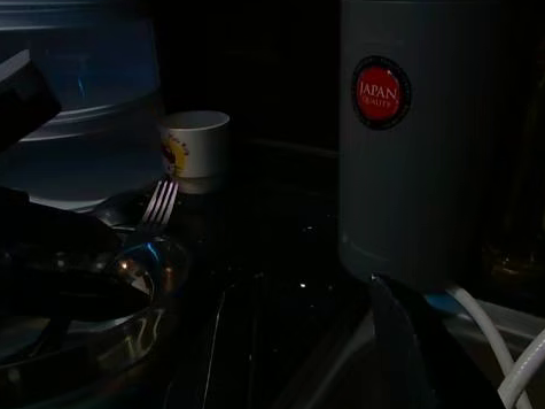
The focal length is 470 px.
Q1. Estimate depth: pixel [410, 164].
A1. about 31.5 cm

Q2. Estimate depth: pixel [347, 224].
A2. about 37.9 cm

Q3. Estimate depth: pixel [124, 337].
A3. about 21.9 cm

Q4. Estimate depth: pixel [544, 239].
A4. about 35.9 cm

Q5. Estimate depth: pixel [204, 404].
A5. about 6.7 cm

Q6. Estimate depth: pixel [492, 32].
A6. about 27.3 cm

